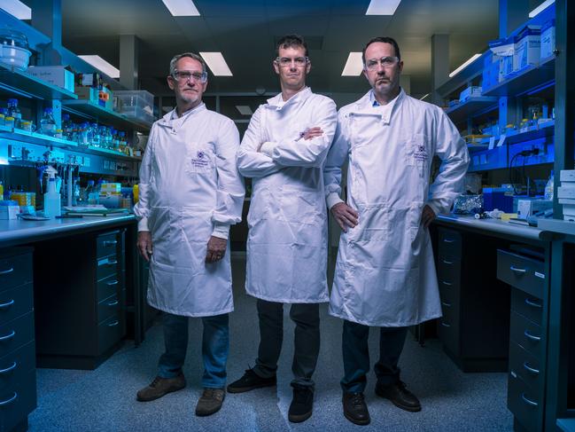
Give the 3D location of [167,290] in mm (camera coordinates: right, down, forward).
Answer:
(-511, 318, 1884)

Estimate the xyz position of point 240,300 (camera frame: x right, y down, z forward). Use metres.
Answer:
(-0.41, 0.74, 3.89)

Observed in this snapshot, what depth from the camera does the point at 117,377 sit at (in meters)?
2.22

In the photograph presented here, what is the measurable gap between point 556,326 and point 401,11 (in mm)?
3979

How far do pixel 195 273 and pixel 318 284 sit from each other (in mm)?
514

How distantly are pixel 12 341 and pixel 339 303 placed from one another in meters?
1.21

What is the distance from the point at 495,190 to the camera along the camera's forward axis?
262cm

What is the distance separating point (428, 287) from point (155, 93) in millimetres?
6956

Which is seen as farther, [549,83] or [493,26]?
[493,26]

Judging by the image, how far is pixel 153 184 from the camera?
194 cm

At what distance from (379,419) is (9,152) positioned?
2.74m

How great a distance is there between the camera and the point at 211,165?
1.87 metres

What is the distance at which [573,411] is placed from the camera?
54.8 inches

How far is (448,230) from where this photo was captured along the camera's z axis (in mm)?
2501

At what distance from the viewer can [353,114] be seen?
186cm

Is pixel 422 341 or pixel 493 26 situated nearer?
pixel 422 341

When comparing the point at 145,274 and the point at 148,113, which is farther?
the point at 148,113

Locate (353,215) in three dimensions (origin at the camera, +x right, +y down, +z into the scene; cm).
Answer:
(27, 0, 178)

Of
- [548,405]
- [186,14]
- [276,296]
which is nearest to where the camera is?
[548,405]

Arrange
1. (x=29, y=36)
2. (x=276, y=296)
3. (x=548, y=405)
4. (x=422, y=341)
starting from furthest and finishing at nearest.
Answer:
(x=29, y=36) > (x=422, y=341) > (x=276, y=296) > (x=548, y=405)

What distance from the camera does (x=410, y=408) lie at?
1.87m

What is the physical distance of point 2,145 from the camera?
282 centimetres

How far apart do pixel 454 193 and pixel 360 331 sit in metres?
0.70
